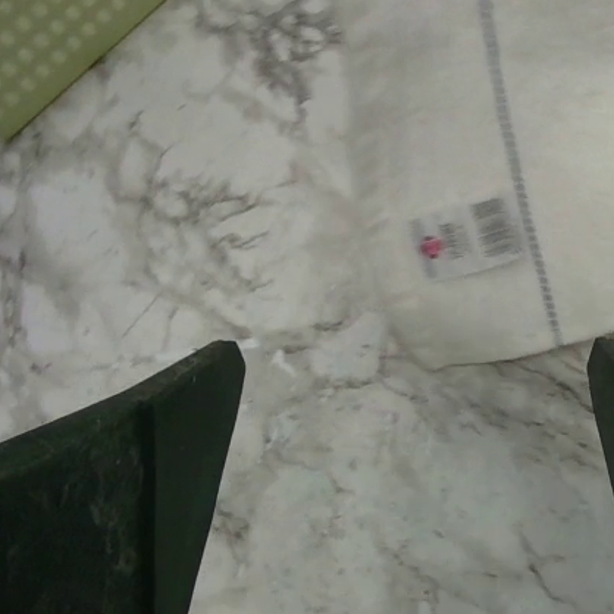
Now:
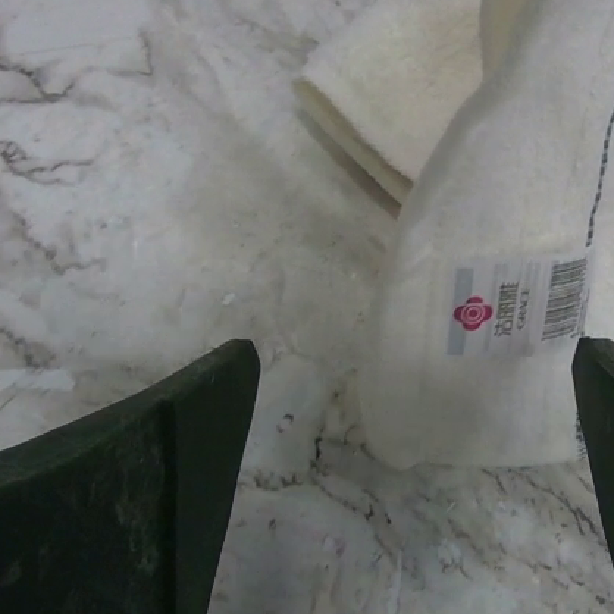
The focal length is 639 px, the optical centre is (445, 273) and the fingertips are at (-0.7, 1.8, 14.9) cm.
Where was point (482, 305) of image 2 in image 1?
[434, 240]
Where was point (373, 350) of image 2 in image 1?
[375, 281]
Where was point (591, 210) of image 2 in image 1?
[512, 171]
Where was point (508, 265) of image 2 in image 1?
[442, 211]
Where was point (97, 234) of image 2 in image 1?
[269, 267]
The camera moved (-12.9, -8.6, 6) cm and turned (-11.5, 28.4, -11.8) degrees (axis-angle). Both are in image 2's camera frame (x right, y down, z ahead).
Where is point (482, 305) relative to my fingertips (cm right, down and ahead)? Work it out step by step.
In image 1: (434, 240)
Lens distortion: small
Without the rotation = (434, 240) rotated by (11.5, -28.4, 11.8) degrees = (104, 53)
Shift in x = 104 - 482 = -378 px
Pixels from centre = 104 - 445 = -341 px
Depth = (focal length * move right - pixels from centre * move ahead) / shift = (639 * (-12.9) - (-341) * 6) / (-378) = (-8243.1 - (-2046)) / (-378) = -6197.1 / (-378) = 16.4 cm
Right of the camera = (x - centre x) * depth / focal length = (482 - 445) * 16.4 / 639 = 0.9 cm
Down from the camera = (y - centre y) * depth / focal length = (305 - 273) * 16.4 / 639 = 0.8 cm
Offset = (right, down, depth) - fingertips = (0.9, 0.8, 16.4) - (-0.7, 1.8, 14.9) = (1.6, -1.0, 1.5) cm
Between the fingers? no
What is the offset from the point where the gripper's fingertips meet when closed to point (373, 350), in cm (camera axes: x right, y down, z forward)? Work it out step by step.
In image 1: (375, 281)
Lens distortion: small
Without the rotation = (375, 281) rotated by (11.5, -28.4, 11.8) degrees = (14, 81)
Shift in x = 14 - 373 = -359 px
Pixels from centre = 14 - 445 = -431 px
Depth = (focal length * move right - pixels from centre * move ahead) / shift = (639 * (-12.9) - (-431) * 6) / (-359) = (-8243.1 - (-2586)) / (-359) = -5657.1 / (-359) = 15.8 cm
Right of the camera = (x - centre x) * depth / focal length = (373 - 445) * 15.8 / 639 = -1.8 cm
Down from the camera = (y - centre y) * depth / focal length = (350 - 273) * 15.8 / 639 = 1.9 cm
Offset = (right, down, depth) - fingertips = (-1.8, 1.9, 15.8) - (-0.7, 1.8, 14.9) = (-1.1, 0.1, 0.9) cm
Between the fingers? yes
